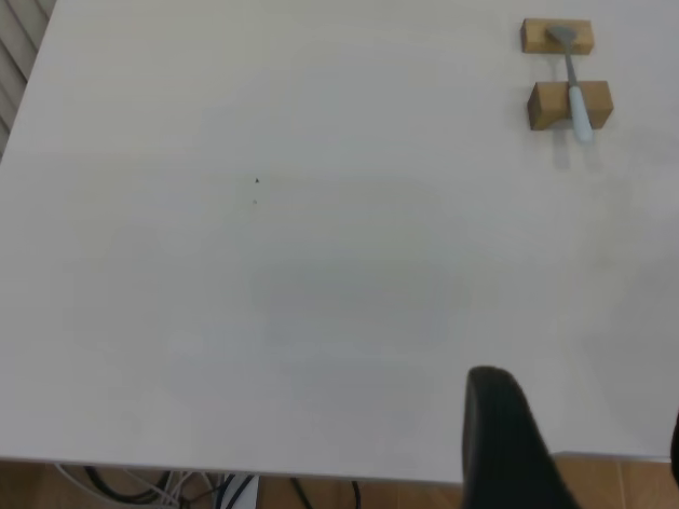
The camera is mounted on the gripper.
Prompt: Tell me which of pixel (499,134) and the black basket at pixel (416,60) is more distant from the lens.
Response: I don't see any black basket in this image.

Prompt: The wooden floor at pixel (148,481) — depth in millimeters?
Response: 1249 millimetres.

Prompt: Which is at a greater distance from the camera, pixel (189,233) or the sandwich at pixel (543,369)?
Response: There isn't a sandwich in this view.

